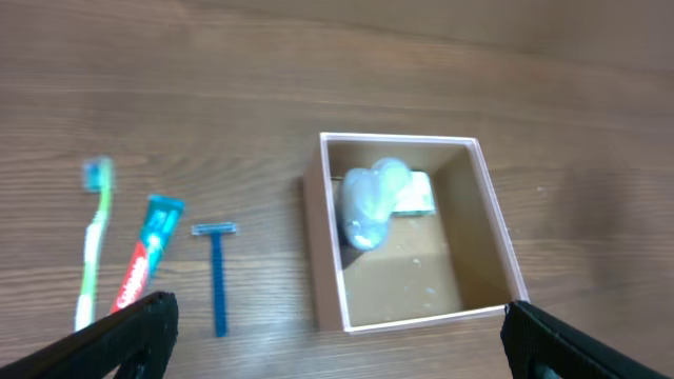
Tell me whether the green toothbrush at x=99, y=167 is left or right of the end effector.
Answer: My answer: left.
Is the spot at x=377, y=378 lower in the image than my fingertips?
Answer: Yes.
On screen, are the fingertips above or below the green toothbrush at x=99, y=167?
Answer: In the photo, the fingertips are below the green toothbrush at x=99, y=167.
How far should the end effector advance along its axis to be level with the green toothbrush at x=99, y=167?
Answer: 26.7 cm in the pointing direction.
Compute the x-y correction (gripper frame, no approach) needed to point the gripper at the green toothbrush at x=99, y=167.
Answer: Shift 25.6 cm left and 6.7 cm down.
